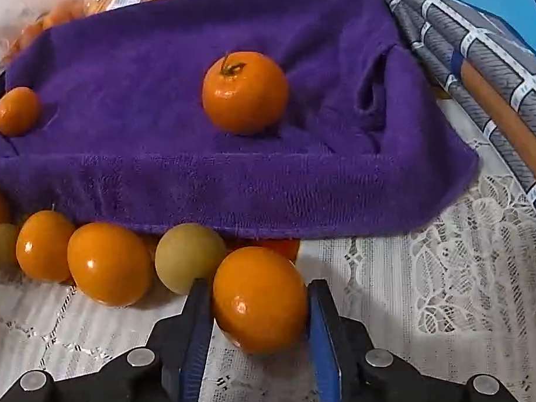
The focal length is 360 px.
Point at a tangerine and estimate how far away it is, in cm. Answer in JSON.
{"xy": [245, 89], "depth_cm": 15.8}
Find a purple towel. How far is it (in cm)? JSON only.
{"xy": [287, 182], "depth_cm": 12.6}
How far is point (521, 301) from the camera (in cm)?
10.9
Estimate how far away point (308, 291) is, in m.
0.11
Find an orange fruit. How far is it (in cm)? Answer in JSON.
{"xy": [258, 305], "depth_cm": 10.0}
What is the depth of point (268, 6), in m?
0.26
